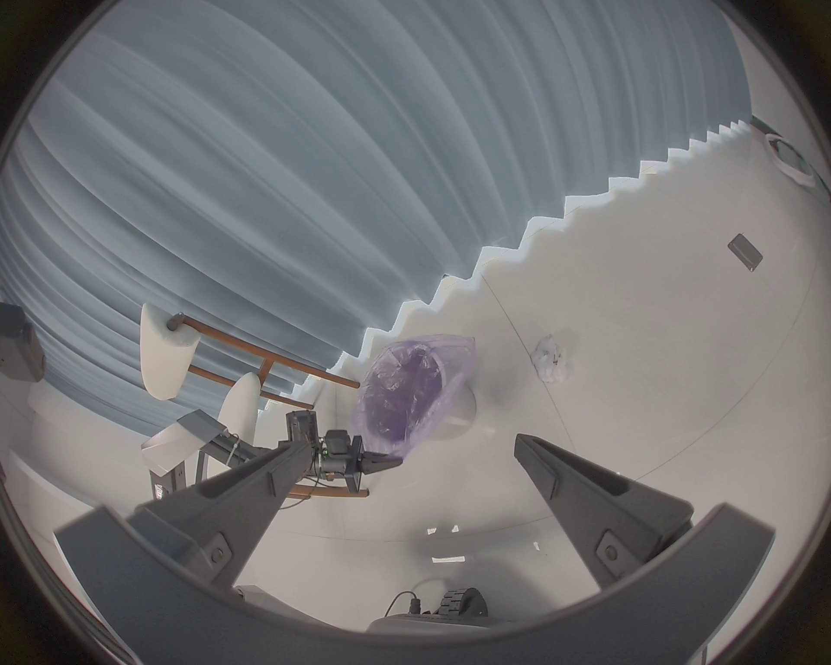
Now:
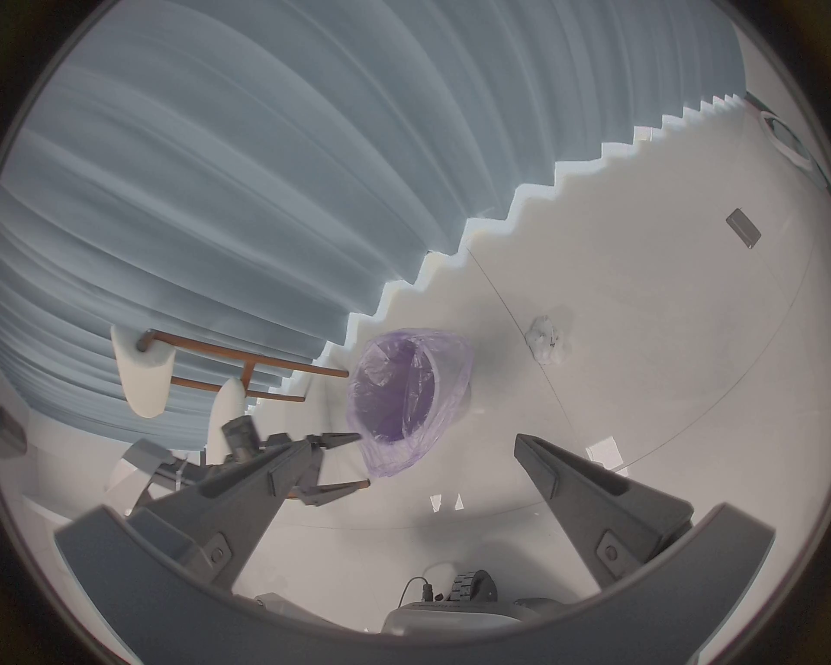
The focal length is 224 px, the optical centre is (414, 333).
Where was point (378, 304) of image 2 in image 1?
[395, 321]
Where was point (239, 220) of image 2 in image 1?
[278, 228]
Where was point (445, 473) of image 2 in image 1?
[445, 486]
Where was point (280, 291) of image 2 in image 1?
[305, 299]
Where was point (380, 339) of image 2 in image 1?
[395, 346]
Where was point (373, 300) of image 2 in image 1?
[390, 316]
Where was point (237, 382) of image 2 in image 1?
[254, 376]
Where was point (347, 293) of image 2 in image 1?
[367, 307]
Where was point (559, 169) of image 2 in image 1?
[569, 203]
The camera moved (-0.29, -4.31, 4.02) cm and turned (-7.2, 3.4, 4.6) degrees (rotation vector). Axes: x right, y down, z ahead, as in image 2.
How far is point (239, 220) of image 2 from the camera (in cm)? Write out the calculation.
Same point in image 1: (278, 228)
Lens distortion: too large to triangulate
Depth by eye ≈ 43.3 cm
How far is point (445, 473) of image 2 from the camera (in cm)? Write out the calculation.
Same point in image 1: (445, 486)
Lens distortion: too large to triangulate
Depth by eye ≈ 54.9 cm
